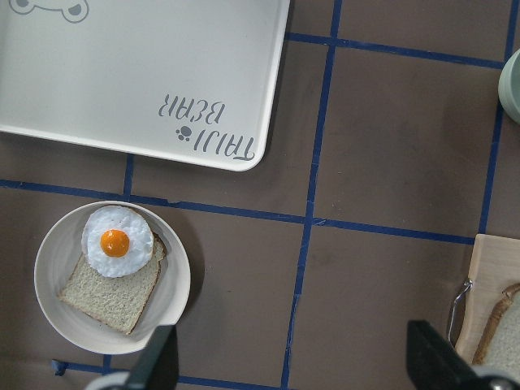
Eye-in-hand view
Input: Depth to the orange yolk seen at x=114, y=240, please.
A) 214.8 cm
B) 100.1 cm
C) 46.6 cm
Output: C
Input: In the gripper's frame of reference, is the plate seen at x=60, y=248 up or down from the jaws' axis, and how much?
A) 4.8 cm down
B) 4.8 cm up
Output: A
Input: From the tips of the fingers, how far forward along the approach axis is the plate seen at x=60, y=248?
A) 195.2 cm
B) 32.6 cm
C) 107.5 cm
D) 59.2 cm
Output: B
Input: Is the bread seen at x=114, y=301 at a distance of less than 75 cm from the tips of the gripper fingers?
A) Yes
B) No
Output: A
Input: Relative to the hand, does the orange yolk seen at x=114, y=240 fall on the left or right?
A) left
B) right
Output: A
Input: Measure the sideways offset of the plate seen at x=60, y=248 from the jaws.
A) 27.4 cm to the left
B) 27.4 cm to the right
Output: A
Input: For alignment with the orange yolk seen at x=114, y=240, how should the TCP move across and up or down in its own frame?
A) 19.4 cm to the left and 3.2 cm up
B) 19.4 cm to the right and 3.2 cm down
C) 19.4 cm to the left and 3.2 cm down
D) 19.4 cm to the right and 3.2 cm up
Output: C
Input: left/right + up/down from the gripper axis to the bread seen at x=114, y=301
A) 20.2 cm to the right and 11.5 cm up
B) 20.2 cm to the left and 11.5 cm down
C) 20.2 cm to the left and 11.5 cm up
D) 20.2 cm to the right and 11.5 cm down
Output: B
